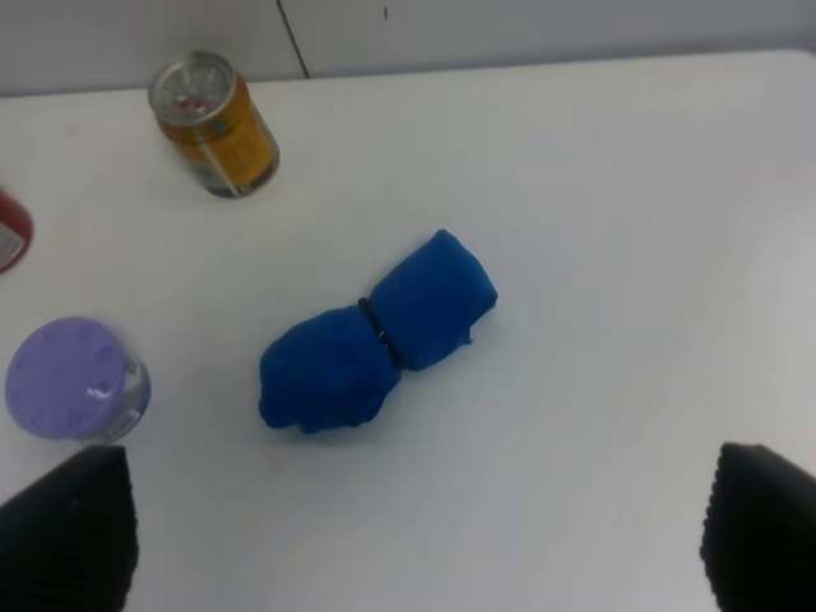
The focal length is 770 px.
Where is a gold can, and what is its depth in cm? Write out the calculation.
Pixel: (213, 124)
Endpoints: (171, 64), (262, 185)
Apparent size = √((262 - 171)² + (185 - 64)²) = 151 px
True size ≈ 10.2 cm
Distance = focal length · true size / apparent size = 770 · 10.2 / 151 = 52.0 cm
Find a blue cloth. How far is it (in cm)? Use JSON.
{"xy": [379, 332], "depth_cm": 47.0}
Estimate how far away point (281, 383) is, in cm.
46.0
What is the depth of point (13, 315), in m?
0.567
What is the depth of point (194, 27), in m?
0.569
